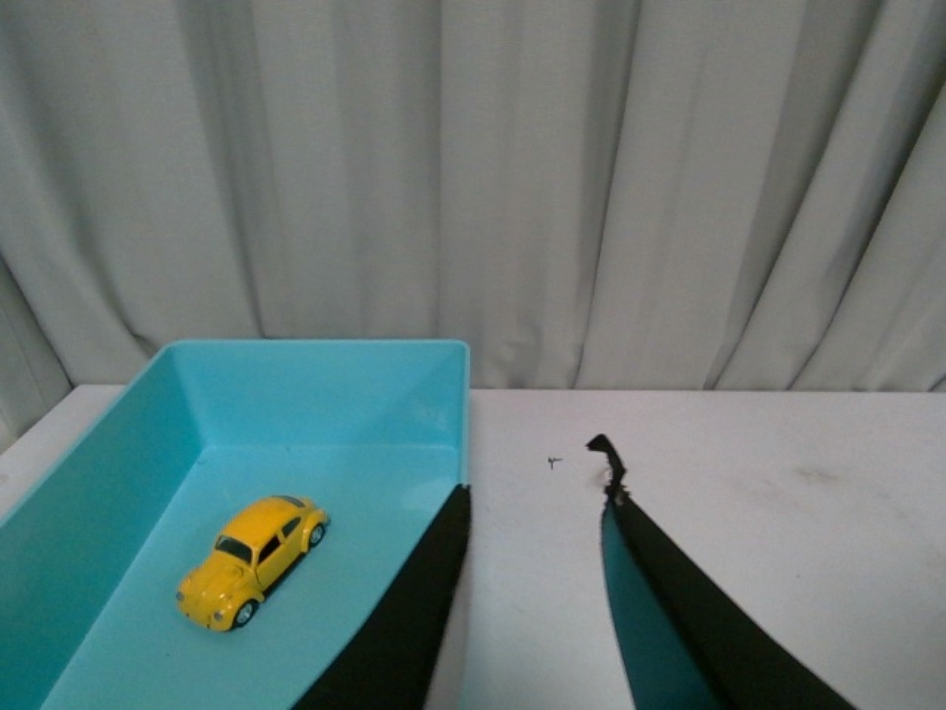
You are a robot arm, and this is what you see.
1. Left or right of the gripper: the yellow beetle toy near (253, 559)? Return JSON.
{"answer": "left"}
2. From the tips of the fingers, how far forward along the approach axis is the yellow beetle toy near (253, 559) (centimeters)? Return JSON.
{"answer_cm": 17.2}
